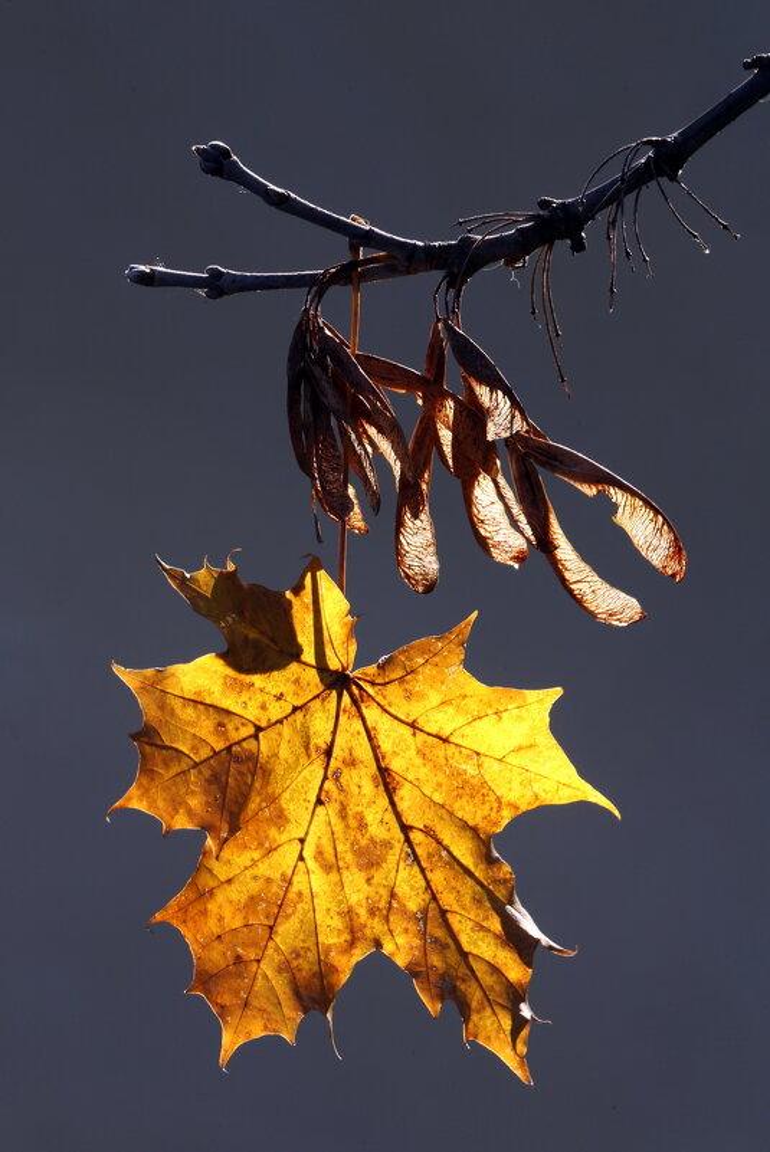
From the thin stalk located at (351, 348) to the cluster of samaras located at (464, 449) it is 32 mm.
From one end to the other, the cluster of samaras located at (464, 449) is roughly 74 mm.
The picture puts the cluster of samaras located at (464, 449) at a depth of 296 mm.
